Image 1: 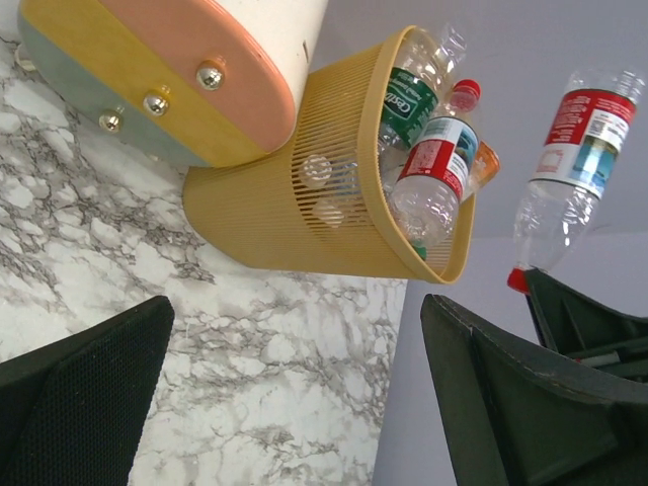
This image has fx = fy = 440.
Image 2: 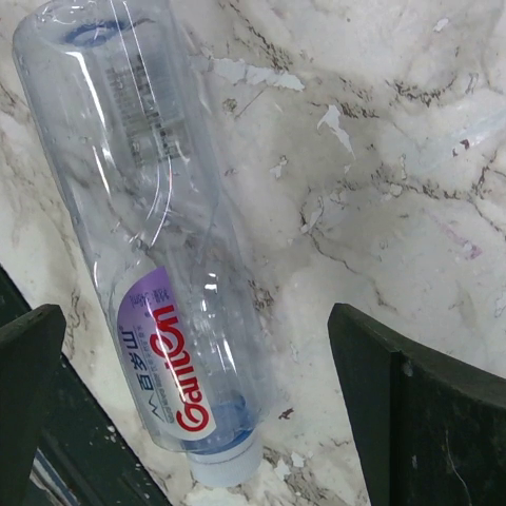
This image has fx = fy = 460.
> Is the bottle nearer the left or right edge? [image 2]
left
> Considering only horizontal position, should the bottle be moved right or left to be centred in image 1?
left
